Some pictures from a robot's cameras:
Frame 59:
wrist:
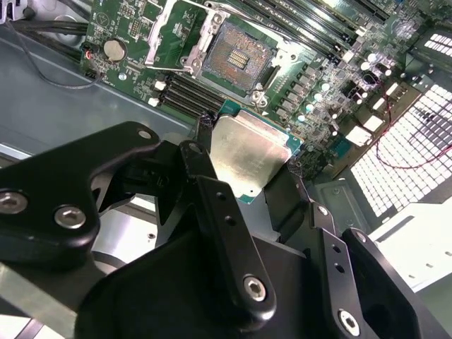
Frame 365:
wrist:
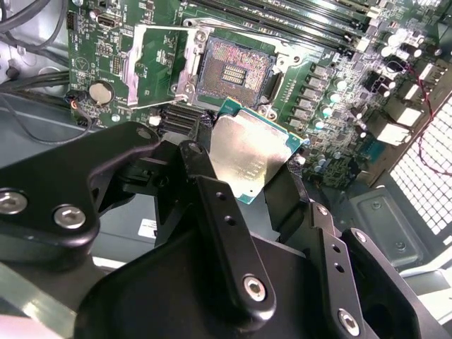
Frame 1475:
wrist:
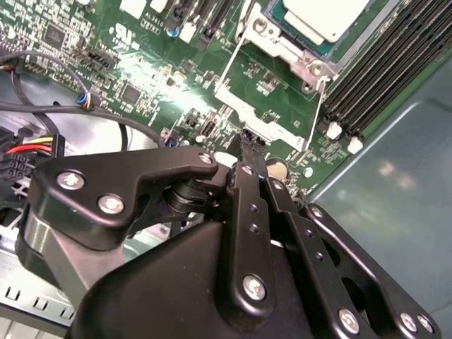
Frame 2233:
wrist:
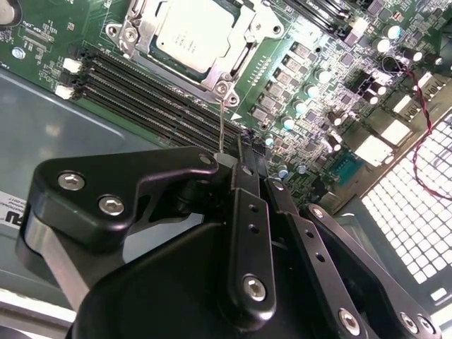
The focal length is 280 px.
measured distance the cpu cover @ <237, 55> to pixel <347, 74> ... 8.2 centimeters
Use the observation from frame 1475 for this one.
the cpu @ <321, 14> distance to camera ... 16.2 centimeters
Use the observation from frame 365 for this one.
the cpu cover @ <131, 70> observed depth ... 24.8 centimeters
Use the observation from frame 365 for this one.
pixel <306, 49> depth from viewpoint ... 23.2 centimeters
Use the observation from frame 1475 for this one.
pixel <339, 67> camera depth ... 18.3 centimeters
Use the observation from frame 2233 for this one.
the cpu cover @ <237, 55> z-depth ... 18.8 centimeters
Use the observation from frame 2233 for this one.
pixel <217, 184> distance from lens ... 11.3 centimeters
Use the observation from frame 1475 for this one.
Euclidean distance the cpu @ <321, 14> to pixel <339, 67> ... 3.7 centimeters
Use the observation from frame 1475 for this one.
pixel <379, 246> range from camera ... 15.7 centimeters
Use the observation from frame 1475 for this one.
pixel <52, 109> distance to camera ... 18.8 centimeters
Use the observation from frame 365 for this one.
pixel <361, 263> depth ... 10.5 centimeters
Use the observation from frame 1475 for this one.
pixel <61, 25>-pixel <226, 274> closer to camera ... pixel <226, 274>
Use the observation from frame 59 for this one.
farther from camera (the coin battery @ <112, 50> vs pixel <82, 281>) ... the coin battery @ <112, 50>
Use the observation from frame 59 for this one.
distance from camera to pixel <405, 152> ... 25.3 centimeters
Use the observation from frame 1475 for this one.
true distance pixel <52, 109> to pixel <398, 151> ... 23.2 centimeters
